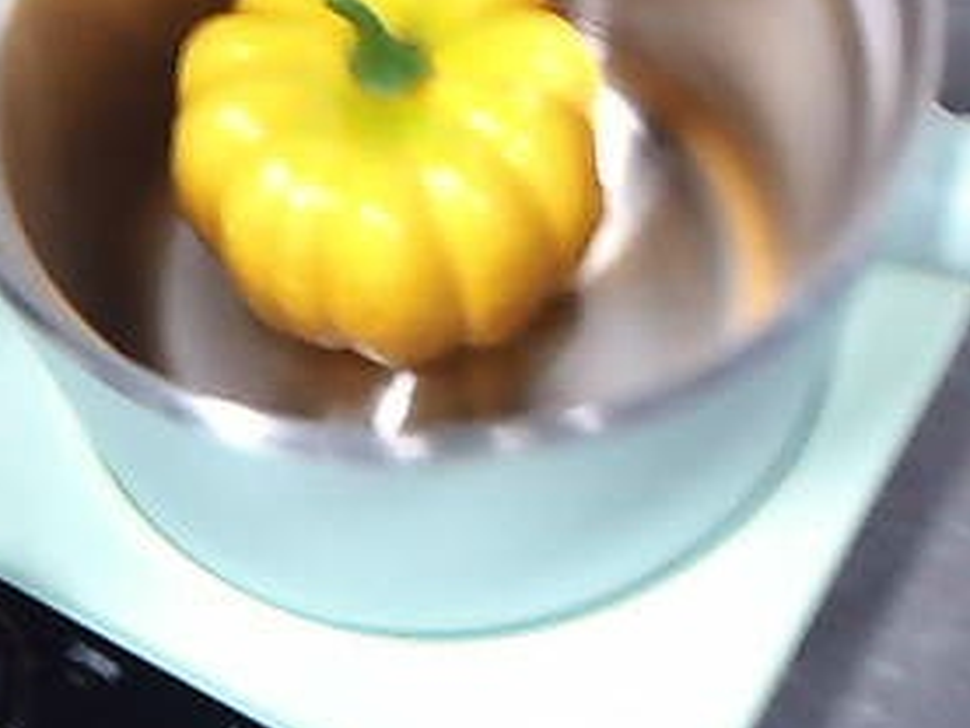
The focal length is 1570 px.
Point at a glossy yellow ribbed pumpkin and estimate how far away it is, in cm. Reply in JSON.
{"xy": [383, 162], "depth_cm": 27.5}
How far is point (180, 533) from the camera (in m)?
0.285
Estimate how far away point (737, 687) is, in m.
0.289
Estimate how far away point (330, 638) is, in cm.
29.1
